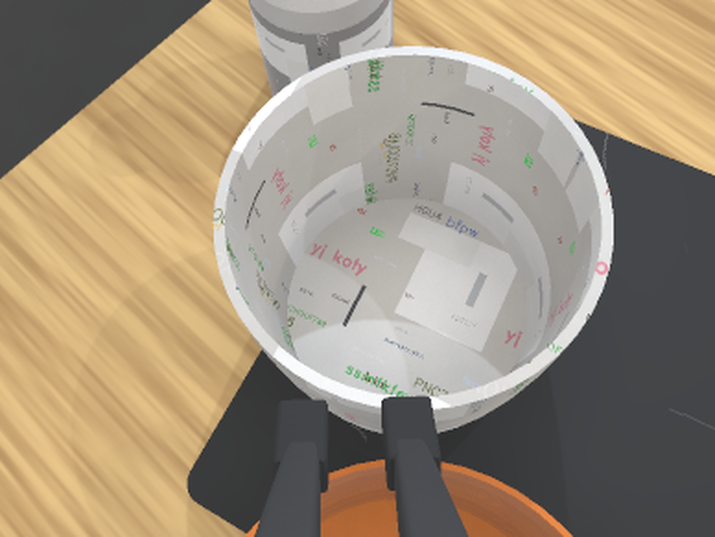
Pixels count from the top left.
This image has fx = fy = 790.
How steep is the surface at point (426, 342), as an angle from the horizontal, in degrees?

0 deg

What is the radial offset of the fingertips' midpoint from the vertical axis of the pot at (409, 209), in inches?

2.8 inches

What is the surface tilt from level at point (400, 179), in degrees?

83 deg

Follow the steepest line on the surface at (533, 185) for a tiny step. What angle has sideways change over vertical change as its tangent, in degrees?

5 deg

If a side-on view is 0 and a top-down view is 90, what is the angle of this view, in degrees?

69 deg

